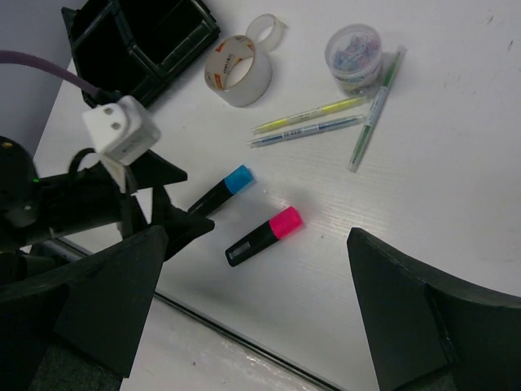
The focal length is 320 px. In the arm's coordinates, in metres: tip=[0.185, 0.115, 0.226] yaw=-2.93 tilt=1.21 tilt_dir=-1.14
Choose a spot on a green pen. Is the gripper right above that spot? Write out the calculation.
Green pen: at (374, 111)
Going straight down, the gripper lands at: (363, 262)
Gap right in the picture: about 0.027 m
Gap up in the picture: about 0.163 m
Picture right, in the arm's axes = (cos(yaw), sin(yaw)) = (cos(-2.93), sin(-2.93)) = (-0.978, -0.210)
Picture up, in the arm's axes = (-sin(yaw), cos(yaw)) = (0.210, -0.978)
Move = gap right * picture right + gap up * picture up = 0.027 * (-0.978, -0.210) + 0.163 * (0.210, -0.978) = (0.008, -0.165) m
Goal = tip + move = (0.185, 0.115) + (0.008, -0.165) = (0.193, -0.050) m
Distance to move = sqrt(0.008^2 + (-0.165)^2) = 0.165 m
Lined up (within 0.02 m)? 0.165 >= 0.02, so no
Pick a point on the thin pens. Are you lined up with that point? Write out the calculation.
Thin pens: at (307, 130)
Going straight down, the gripper lands at: (363, 262)
Gap right in the picture: about -0.053 m
Gap up in the picture: about 0.158 m
Picture right, in the arm's axes = (cos(yaw), sin(yaw)) = (cos(-2.93), sin(-2.93)) = (-0.978, -0.210)
Picture up, in the arm's axes = (-sin(yaw), cos(yaw)) = (0.210, -0.978)
Move = gap right * picture right + gap up * picture up = -0.053 * (-0.978, -0.210) + 0.158 * (0.210, -0.978) = (0.085, -0.143) m
Goal = tip + move = (0.185, 0.115) + (0.085, -0.143) = (0.270, -0.028) m
Distance to move = sqrt(0.085^2 + (-0.143)^2) = 0.166 m
Lined up (within 0.02 m)? 0.166 >= 0.02, so no
